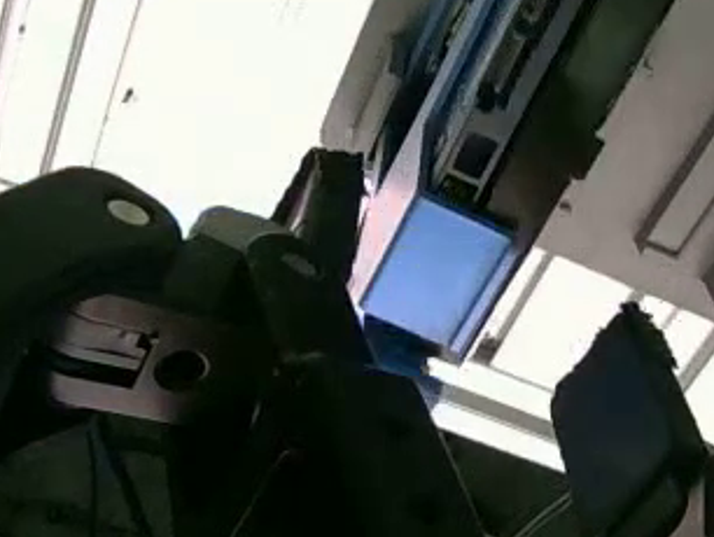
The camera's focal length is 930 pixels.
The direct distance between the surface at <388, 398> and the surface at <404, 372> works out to 9.3 cm.
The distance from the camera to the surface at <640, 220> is 32.9 cm.
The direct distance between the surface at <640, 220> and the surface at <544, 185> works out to 17.6 cm.
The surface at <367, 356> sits 10.4 cm from the camera.
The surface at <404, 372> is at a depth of 18.3 cm.
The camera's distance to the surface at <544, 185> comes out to 16.7 cm.
